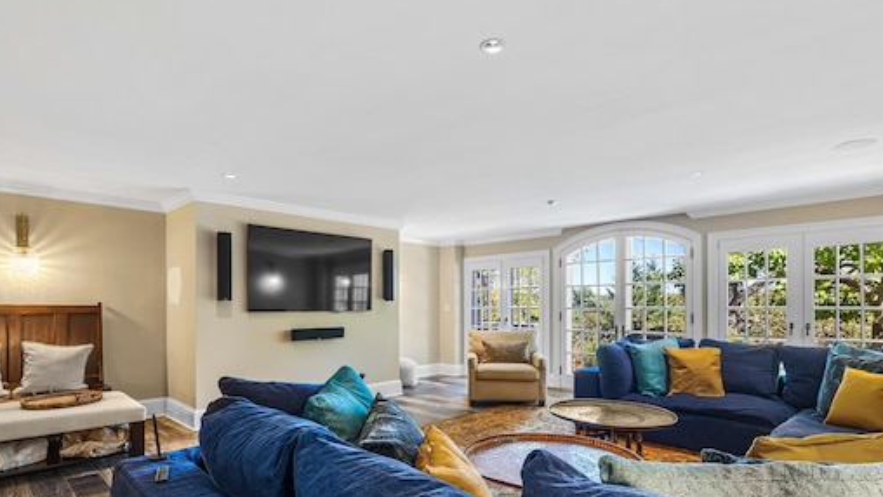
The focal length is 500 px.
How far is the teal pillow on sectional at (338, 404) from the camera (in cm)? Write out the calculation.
Edges: (358, 372), (325, 428)
Physical size ≈ 24.2 cm
Size in pixels = √((358 − 325)² + (428 − 372)²) = 65 px
Depth = focal length × physical size ÷ size in pixels = 500 × 24.2 ÷ 65 = 186.2 cm
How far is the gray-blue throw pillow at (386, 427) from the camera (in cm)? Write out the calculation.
Edges: (365, 420), (423, 441)
Physical size ≈ 19.6 cm
Size in pixels = √((423 − 365)² + (441 − 420)²) = 62 px
Depth = focal length × physical size ÷ size in pixels = 500 × 19.6 ÷ 62 = 158.1 cm
